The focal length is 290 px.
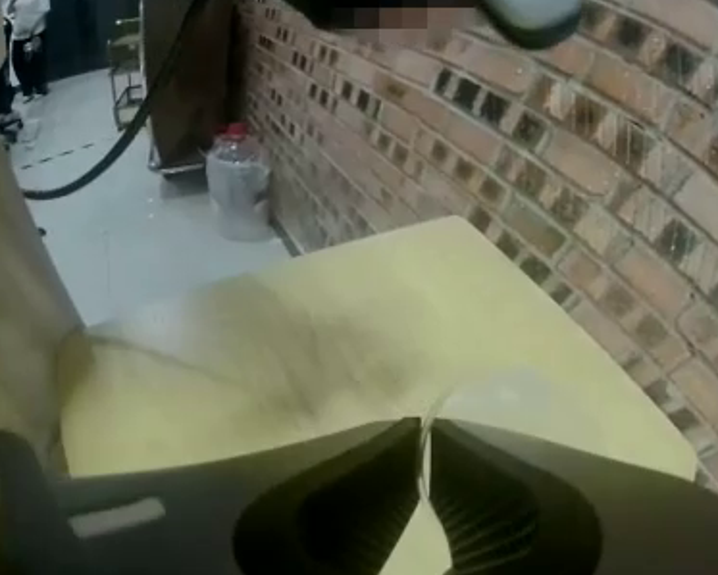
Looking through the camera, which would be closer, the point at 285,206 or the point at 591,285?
the point at 591,285

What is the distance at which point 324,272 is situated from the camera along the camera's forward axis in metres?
0.368

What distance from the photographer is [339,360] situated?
0.297 metres

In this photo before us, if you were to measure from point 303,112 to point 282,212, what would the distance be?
525mm

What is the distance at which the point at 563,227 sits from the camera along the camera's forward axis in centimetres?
35.5

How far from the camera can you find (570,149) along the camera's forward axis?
306 millimetres

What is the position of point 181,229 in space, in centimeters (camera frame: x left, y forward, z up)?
(90.9, 142.0, 28.0)

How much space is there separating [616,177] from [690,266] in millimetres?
152

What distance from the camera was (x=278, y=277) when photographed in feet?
1.150

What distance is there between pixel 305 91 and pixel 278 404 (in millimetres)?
944

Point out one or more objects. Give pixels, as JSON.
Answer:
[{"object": "clear plastic cup", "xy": [501, 400]}]

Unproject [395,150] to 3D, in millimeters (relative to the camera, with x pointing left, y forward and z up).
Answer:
(-72, 602, 302)

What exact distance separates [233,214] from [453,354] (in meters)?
1.284

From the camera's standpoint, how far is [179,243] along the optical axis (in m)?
1.366

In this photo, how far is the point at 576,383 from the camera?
1.013 feet

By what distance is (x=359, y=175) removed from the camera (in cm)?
75.1

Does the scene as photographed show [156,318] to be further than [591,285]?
No

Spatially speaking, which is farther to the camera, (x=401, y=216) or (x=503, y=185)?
(x=401, y=216)
